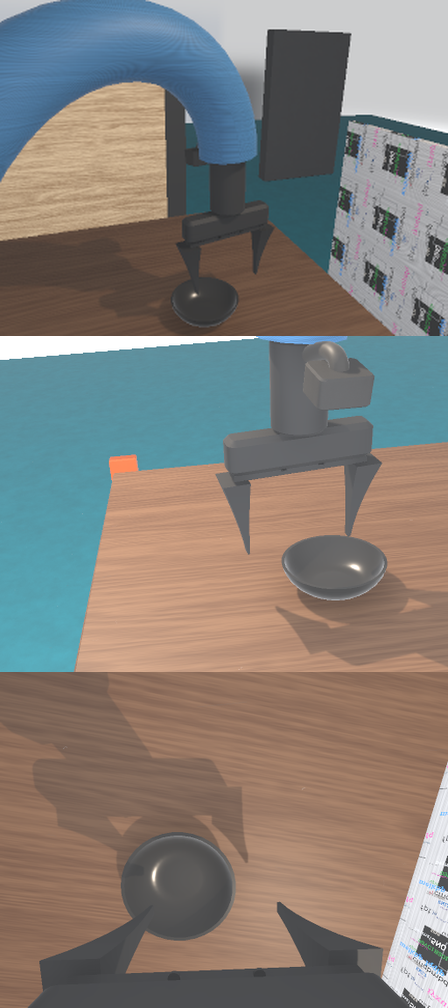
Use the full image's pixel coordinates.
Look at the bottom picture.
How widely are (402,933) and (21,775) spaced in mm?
743

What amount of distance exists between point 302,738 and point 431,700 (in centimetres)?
12.5

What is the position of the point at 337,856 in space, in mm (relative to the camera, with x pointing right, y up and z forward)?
(115, -16, 218)

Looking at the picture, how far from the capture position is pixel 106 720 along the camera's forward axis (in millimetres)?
187

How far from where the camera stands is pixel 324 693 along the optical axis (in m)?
0.192

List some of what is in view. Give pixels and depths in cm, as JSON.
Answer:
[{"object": "bowl", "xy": [178, 885], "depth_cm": 21.0}]

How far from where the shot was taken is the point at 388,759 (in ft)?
0.671

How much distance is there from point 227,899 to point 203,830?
69 mm

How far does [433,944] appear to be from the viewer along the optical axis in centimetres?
44.2

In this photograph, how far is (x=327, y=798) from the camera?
0.208m

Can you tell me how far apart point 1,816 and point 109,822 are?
95mm

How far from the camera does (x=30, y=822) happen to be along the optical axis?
19.8 centimetres

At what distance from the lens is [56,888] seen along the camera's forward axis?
0.685 ft

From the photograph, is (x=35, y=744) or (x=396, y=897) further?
(x=396, y=897)

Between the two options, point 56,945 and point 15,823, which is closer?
point 15,823

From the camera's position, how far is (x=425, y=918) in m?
0.465

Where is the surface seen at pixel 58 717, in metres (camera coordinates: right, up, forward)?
(-0.143, 0.106, 0.185)

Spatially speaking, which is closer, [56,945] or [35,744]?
[35,744]
